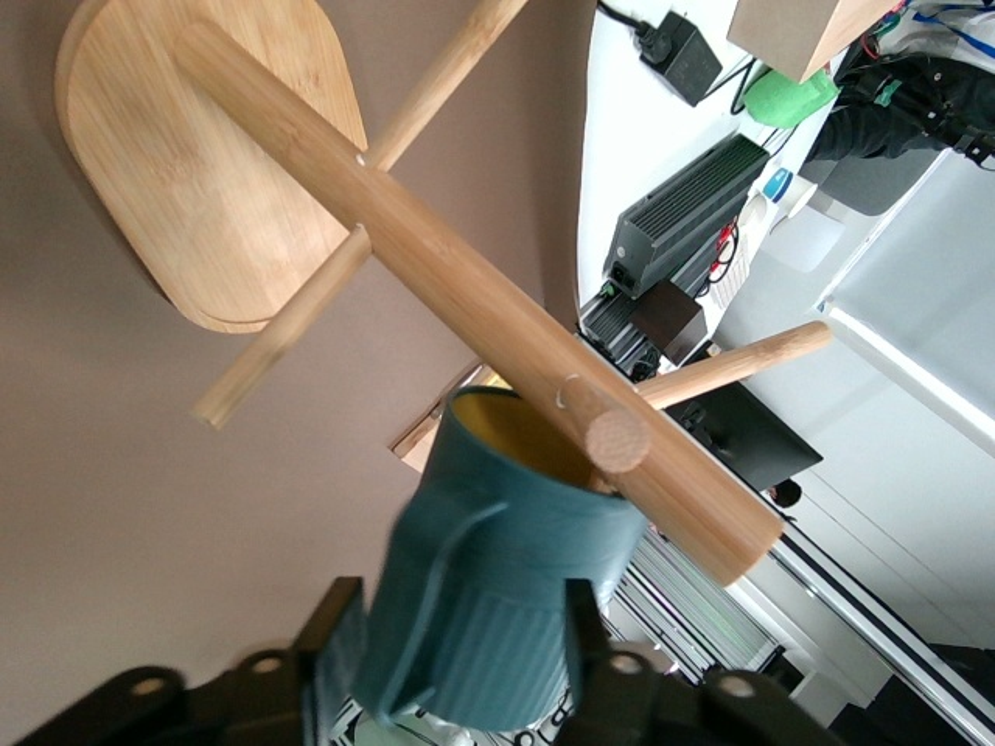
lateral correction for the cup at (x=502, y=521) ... Right
